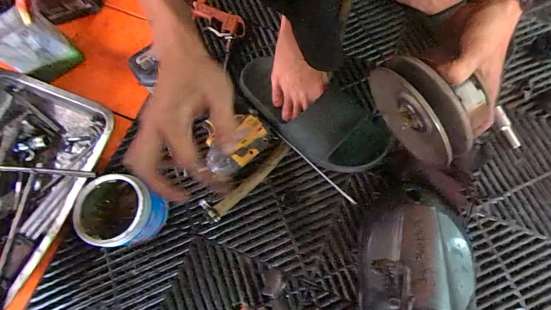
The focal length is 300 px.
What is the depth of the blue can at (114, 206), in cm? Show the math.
Edge pixels: (72, 210), (168, 210)
Physical span ≈ 14.6 cm
Span in the image = 168 - 72 = 96 px
Distance from the camera = focal length × physical span / span in the image = 300 × 14.6 / 96 = 45.6 cm
